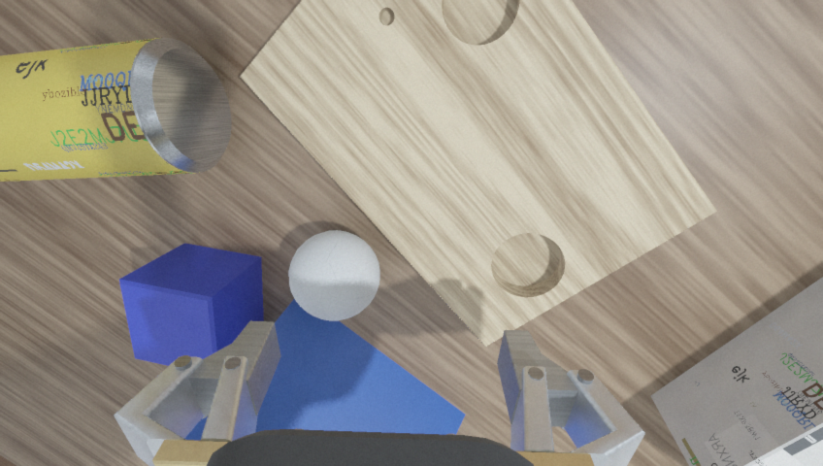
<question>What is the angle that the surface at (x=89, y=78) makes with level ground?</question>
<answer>Approx. 29°.</answer>
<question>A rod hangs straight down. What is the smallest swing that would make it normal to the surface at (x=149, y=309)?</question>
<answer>Approx. 0°.</answer>
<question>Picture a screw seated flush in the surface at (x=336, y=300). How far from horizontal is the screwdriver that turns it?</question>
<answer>Approx. 68°.</answer>
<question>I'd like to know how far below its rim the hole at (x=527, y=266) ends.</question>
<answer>Approx. 1.1 cm.</answer>
